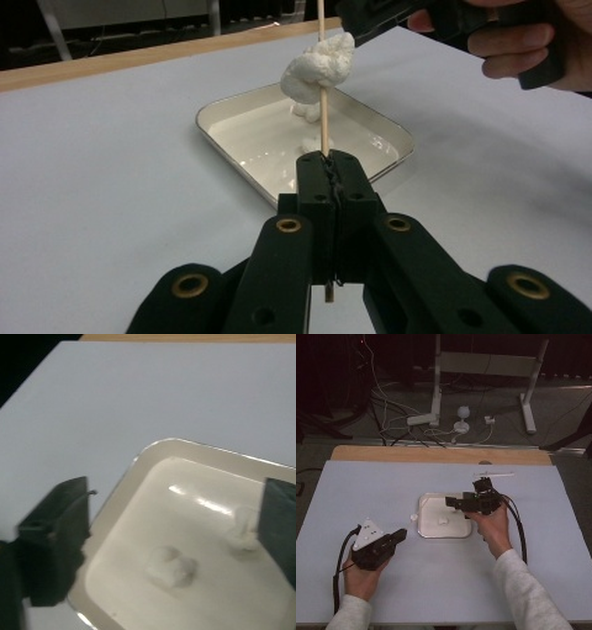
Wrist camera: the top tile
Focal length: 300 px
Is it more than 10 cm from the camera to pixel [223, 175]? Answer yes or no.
Yes
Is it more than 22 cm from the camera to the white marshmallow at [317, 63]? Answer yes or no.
No
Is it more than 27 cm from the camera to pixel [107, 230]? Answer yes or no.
No
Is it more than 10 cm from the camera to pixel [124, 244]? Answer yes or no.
Yes
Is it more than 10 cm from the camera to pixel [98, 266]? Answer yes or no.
Yes
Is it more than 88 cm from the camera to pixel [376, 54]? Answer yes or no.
No
